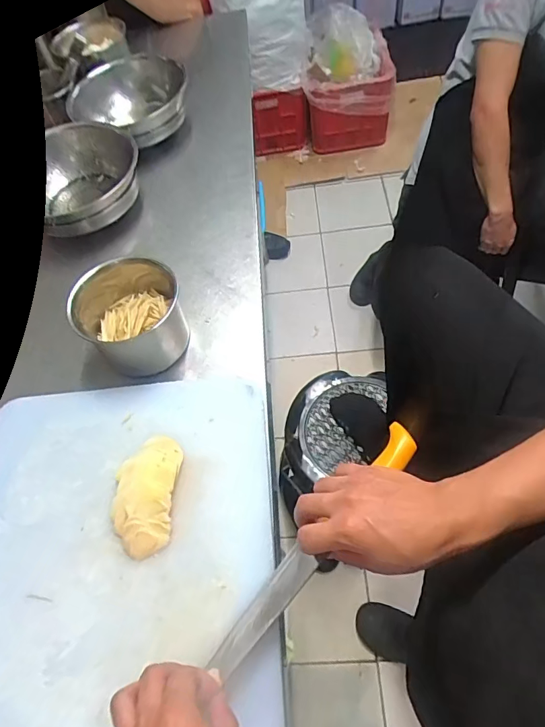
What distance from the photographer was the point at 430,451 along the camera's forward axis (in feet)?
1.704

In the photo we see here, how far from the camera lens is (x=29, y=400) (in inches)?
21.84

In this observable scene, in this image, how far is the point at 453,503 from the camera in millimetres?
363

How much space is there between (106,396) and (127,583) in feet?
0.711

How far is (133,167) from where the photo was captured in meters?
0.744

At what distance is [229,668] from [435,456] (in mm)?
304

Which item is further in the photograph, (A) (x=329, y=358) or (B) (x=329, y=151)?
(B) (x=329, y=151)

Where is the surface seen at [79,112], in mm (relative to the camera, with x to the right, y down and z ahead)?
(-351, -454, 804)

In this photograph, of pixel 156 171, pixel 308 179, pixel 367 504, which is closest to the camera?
pixel 367 504

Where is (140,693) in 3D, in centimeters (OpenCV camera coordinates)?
(-10.1, 25.2, 33.9)

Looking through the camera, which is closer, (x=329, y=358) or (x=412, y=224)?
(x=412, y=224)

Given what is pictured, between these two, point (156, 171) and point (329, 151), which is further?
point (329, 151)

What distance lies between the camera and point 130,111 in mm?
837

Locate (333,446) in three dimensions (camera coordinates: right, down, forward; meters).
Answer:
(0.133, 0.181, 0.968)

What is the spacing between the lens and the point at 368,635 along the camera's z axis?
3.713ft

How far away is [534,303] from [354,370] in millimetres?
622

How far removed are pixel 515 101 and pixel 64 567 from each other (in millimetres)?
1240

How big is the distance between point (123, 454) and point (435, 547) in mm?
345

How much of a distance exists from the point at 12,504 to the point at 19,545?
48 mm

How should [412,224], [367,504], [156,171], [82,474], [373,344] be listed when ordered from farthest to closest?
[373,344], [412,224], [156,171], [82,474], [367,504]

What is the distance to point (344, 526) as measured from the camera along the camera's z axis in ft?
1.179

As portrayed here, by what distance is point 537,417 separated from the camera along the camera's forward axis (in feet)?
1.400

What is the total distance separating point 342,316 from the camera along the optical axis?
1.645 metres
